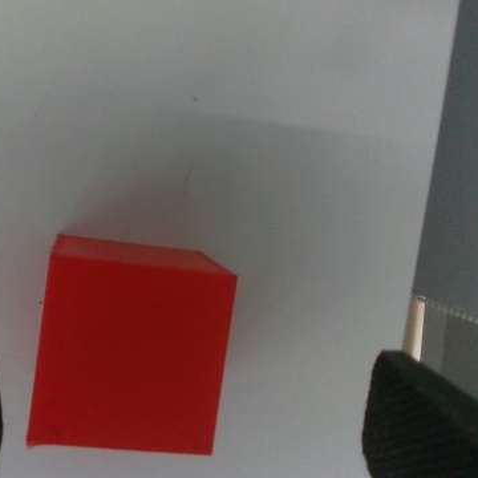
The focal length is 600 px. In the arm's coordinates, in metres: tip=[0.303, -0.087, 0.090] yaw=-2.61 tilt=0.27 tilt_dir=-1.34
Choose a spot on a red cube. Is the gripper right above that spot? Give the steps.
Red cube: at (130, 341)
Going straight down, the gripper lands at: (168, 351)
Error right in the image ≈ -0.009 m
Error up in the image ≈ 0.003 m
Image right, in the arm's axes = (cos(yaw), sin(yaw)) = (cos(-2.61), sin(-2.61)) = (-0.862, -0.507)
Image up, in the arm's axes = (-sin(yaw), cos(yaw)) = (0.507, -0.862)
Move = error right × image right + error up × image up = -0.009 × (-0.862, -0.507) + 0.003 × (0.507, -0.862) = (0.009, 0.002) m
New position = tip + move = (0.303, -0.087) + (0.009, 0.002) = (0.312, -0.085) m
Length of the move = √(0.009² + 0.002²) = 0.009 m
Lined up (within 0.02 m)? 0.009 < 0.02, so yes
